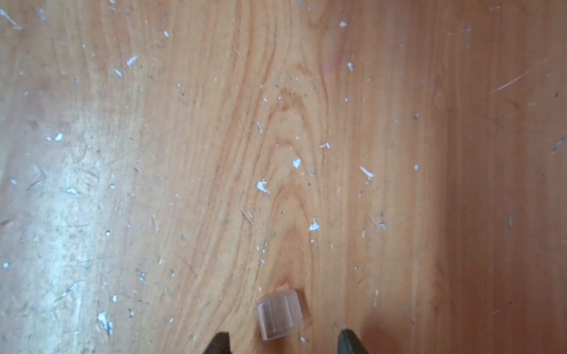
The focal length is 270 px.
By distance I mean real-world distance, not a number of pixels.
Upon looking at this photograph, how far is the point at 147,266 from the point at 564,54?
8.75 inches

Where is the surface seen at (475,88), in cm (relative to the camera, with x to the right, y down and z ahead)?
(9.4, -4.0, 13.5)

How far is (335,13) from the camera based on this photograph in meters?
0.134

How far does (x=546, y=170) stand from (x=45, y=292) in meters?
0.232

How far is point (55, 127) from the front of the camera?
0.119 metres

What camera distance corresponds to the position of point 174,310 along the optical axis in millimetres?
113

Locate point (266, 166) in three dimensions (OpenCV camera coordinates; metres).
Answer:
(-0.007, -0.004, 0.123)

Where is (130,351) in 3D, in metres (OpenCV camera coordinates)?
(-0.063, 0.068, 0.110)

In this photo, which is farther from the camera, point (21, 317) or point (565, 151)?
point (565, 151)

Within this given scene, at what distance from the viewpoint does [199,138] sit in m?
0.122

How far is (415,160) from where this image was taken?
0.128m

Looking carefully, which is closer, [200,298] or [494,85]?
[200,298]

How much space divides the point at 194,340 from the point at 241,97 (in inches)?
3.95

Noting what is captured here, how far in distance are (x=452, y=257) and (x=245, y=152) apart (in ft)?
0.344

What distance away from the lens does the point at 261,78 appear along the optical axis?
0.127m

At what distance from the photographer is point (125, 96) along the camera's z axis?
122mm

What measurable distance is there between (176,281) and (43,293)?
0.174ft

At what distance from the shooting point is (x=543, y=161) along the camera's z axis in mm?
133

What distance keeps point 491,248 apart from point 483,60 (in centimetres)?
8.5

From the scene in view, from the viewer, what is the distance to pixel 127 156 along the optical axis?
0.119 m
